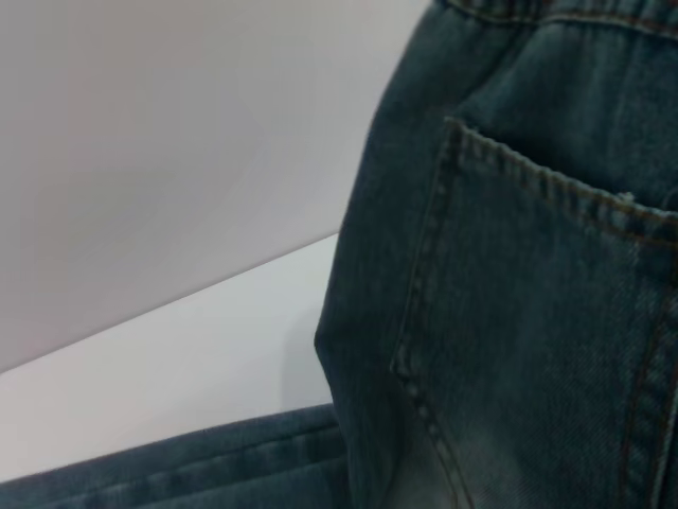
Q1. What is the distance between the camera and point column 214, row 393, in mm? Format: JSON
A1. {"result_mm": 314}

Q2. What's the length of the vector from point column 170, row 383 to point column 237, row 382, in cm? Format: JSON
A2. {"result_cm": 3.4}

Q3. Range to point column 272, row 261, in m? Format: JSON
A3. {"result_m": 0.421}

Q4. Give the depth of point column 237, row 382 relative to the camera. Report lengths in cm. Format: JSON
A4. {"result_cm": 32.1}

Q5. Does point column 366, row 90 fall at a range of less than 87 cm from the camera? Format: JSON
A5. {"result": true}

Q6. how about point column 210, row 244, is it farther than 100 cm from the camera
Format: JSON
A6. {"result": false}

